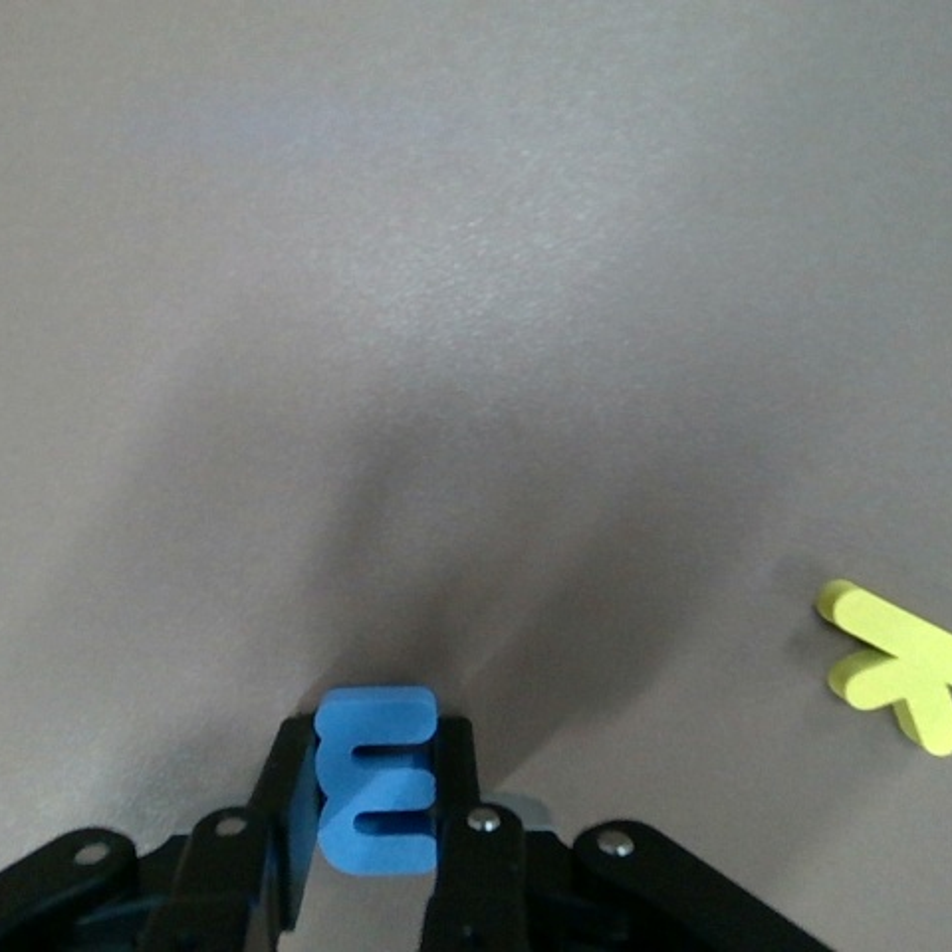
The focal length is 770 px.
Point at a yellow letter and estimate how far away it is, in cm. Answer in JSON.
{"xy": [909, 667], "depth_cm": 14.0}
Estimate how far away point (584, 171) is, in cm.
14.3
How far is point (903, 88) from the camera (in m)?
0.139
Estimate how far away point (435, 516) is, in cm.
15.1
